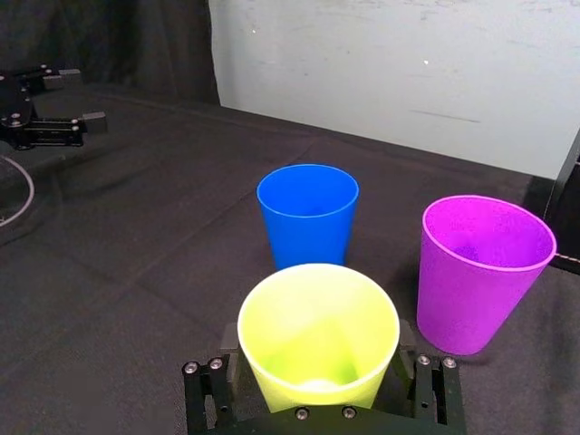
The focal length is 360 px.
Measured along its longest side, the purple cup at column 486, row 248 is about 4 in.
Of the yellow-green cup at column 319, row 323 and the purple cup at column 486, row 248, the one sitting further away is the purple cup.
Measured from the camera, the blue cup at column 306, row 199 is 10 in away.
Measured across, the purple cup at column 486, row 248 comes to 2 in.
